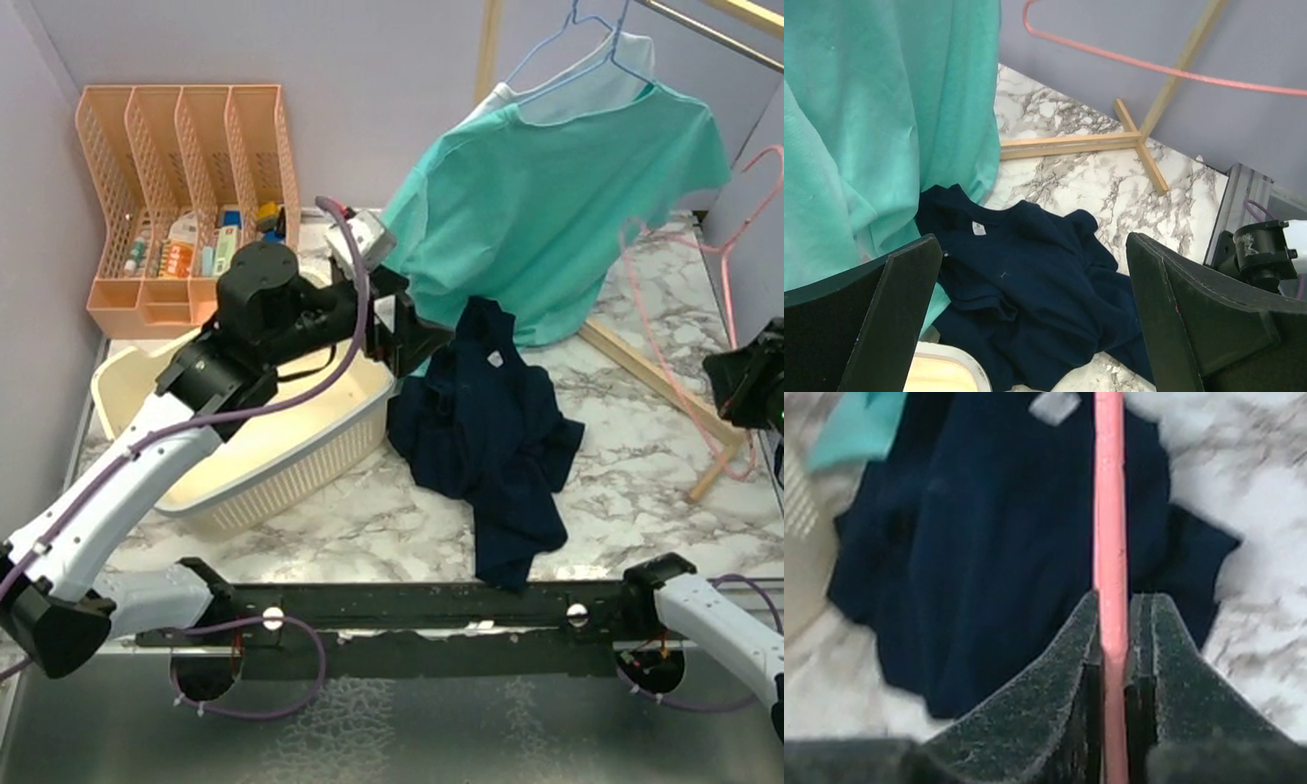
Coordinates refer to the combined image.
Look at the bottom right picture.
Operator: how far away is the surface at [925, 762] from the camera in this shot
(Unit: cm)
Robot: 3.7 cm
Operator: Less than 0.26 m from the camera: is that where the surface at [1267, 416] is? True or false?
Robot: false
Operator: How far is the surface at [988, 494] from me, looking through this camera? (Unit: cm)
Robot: 51.6 cm
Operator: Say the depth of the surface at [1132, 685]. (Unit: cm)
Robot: 9.9 cm
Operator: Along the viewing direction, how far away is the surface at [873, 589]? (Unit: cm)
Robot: 58.9 cm
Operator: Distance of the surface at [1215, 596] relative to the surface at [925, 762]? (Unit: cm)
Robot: 52.4 cm
